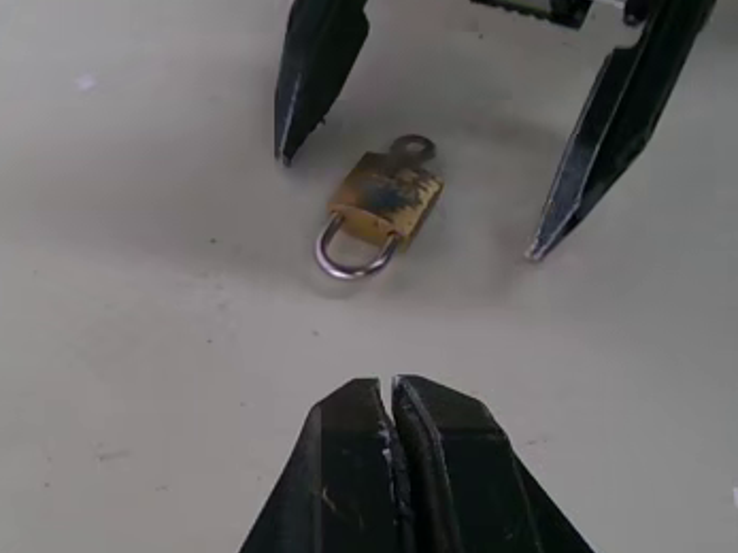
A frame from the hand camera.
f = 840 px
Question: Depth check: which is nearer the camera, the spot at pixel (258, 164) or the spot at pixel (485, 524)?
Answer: The spot at pixel (485, 524).

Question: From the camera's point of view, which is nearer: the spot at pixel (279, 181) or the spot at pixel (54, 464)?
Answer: The spot at pixel (54, 464).

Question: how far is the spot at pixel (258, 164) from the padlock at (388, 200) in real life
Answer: 1.5 inches.

